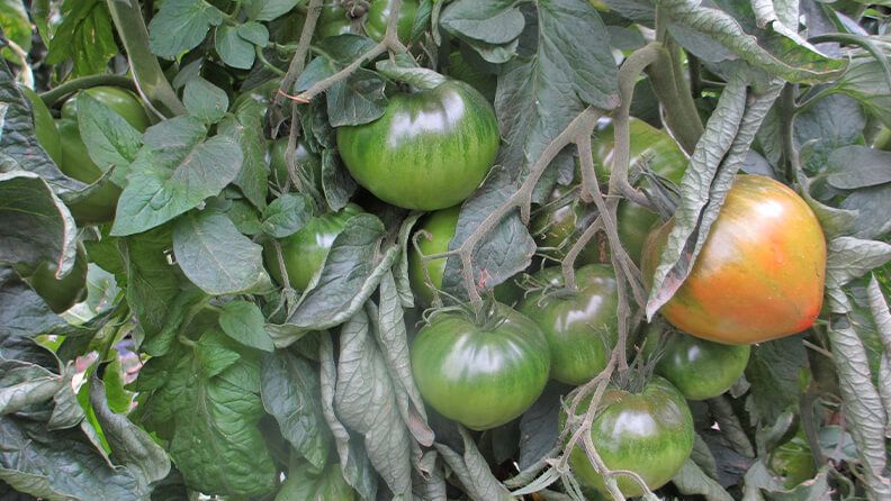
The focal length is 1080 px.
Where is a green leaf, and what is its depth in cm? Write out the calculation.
Location: (372, 406)
Opposite edges: (348, 322), (404, 498)
Span in pixels = √((404 - 348)² + (498 - 322)²) = 185 px
Physical span ≈ 9.0 cm
Depth = focal length · physical span / span in pixels = 1080 · 9.0 / 185 = 52.5 cm
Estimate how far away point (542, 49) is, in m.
0.546
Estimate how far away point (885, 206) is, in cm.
54.0
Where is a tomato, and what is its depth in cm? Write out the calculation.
Location: (749, 267)
Opposite edges: (686, 330), (808, 207)
Span in pixels = √((808 - 686)² + (330 - 207)²) = 173 px
Physical span ≈ 7.8 cm
Depth = focal length · physical span / span in pixels = 1080 · 7.8 / 173 = 48.7 cm
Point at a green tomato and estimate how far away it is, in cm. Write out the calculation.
Location: (424, 147)
Opposite edges: (349, 170), (497, 125)
Span in pixels = √((497 - 349)² + (170 - 125)²) = 155 px
Physical span ≈ 7.7 cm
Depth = focal length · physical span / span in pixels = 1080 · 7.7 / 155 = 53.7 cm
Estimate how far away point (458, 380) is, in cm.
51.5
